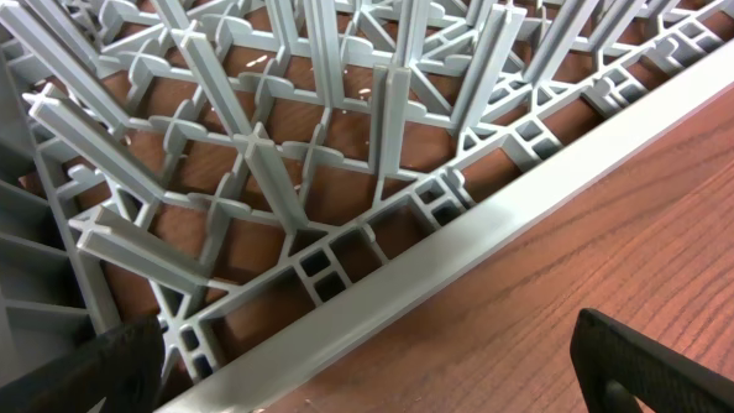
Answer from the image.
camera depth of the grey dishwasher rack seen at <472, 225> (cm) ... 17.5
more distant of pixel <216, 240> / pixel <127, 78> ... pixel <127, 78>
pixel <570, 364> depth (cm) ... 18.8
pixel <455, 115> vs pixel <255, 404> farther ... pixel <455, 115>
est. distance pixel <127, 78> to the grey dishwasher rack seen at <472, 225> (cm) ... 22.4
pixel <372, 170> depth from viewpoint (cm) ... 21.1
